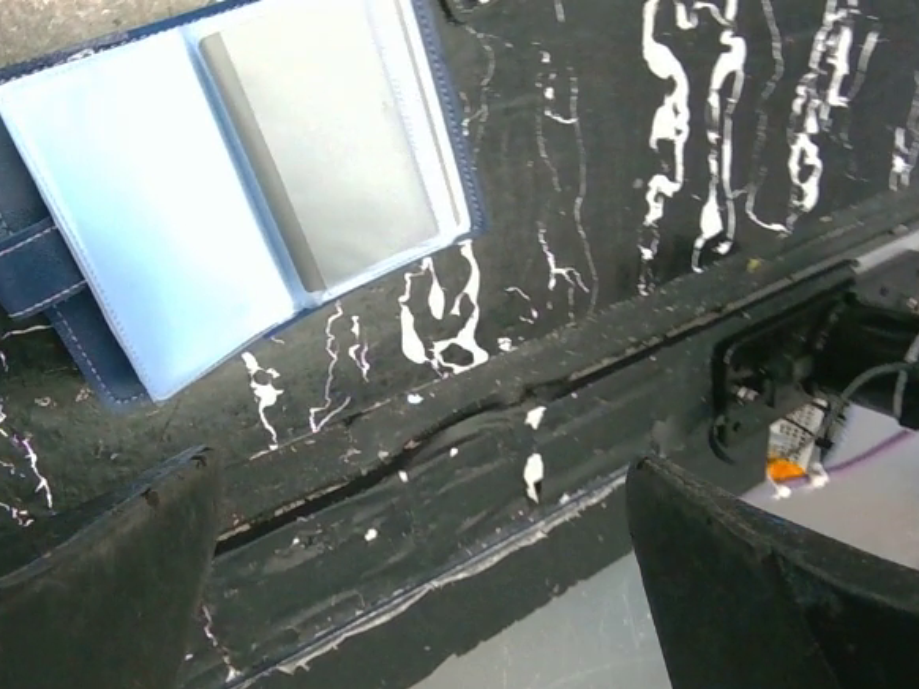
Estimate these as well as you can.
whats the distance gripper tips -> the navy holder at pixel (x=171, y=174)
12.2cm
